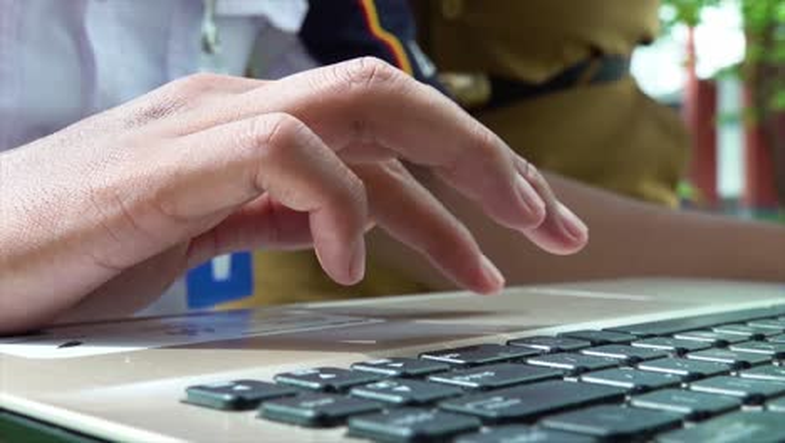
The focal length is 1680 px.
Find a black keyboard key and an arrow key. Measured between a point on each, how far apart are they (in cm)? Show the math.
Black keyboard key: pixel (532, 400), depth: about 23.7 cm
Arrow key: pixel (405, 391), depth: about 23.9 cm
Difference across the image: about 1.8 cm
Depth difference = 23.9 - 23.7 = 0.2 cm
Total distance = sqrt(difference across the image^2 + depth difference^2) = sqrt(1.8^2 + 0.2^2) = 1.8 cm
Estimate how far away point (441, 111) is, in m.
0.325
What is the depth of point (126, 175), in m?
0.304
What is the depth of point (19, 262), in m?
0.312
